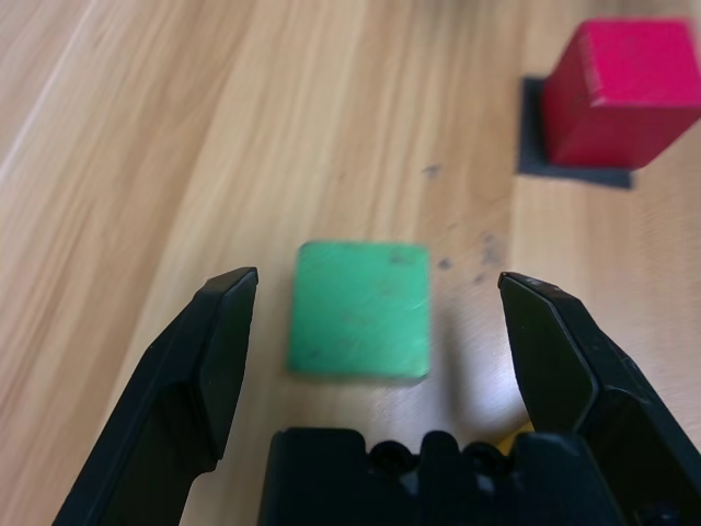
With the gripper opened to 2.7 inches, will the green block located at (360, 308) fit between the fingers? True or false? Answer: True.
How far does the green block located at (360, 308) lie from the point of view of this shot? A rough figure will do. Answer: Approx. 5 inches.
